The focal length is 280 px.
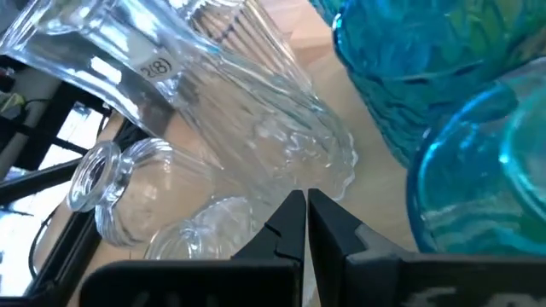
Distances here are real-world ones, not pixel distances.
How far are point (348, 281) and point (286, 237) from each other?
0.017m

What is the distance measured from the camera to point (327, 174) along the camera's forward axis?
0.515 ft

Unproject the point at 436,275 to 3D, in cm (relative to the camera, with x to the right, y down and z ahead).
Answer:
(2.0, 1.5, 3.5)

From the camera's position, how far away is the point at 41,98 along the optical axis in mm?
596

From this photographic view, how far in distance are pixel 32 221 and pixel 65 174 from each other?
0.891 feet

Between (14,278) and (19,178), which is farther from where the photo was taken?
(14,278)

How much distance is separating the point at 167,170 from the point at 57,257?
351 millimetres

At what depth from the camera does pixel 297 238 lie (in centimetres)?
6.6

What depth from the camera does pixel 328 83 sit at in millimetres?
208

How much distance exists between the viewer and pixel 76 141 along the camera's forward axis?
579 mm

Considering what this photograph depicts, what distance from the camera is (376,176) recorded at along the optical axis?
160 millimetres

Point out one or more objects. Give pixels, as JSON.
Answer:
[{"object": "ribbed clear vase", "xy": [257, 112]}]

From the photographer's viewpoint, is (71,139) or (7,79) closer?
(71,139)

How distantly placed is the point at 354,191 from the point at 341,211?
8.5 cm

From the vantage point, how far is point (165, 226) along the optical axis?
0.141 m

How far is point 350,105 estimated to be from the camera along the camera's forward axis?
189 millimetres

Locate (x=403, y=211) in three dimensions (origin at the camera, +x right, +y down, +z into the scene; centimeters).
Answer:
(6.6, 3.0, 14.4)

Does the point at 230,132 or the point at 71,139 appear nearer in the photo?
the point at 230,132
